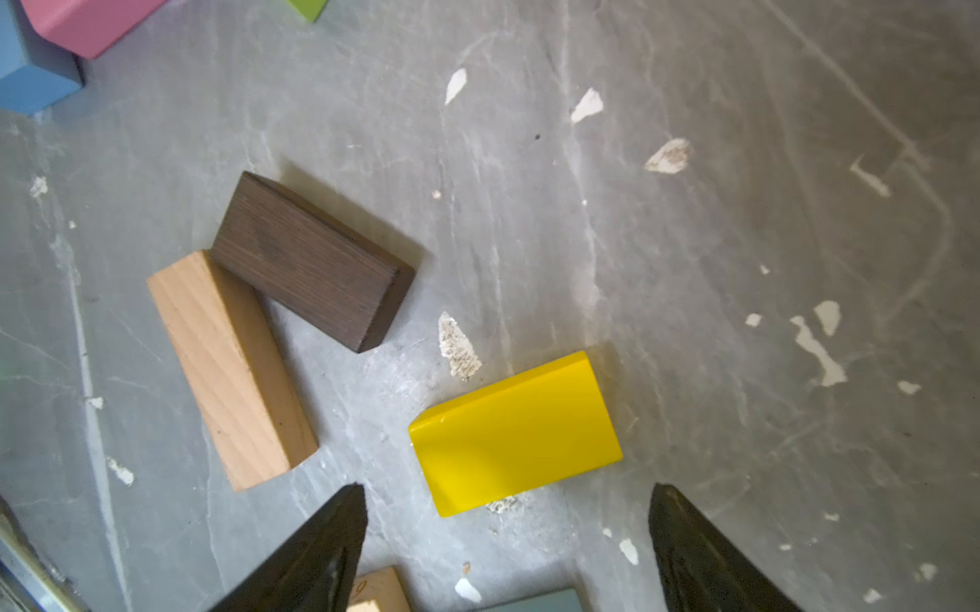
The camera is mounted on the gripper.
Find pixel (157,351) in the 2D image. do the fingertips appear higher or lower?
Lower
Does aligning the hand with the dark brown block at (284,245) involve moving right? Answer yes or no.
No
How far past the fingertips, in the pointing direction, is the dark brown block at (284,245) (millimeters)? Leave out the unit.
41
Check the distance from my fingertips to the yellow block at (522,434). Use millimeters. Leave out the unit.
18
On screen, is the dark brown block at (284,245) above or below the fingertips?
Above
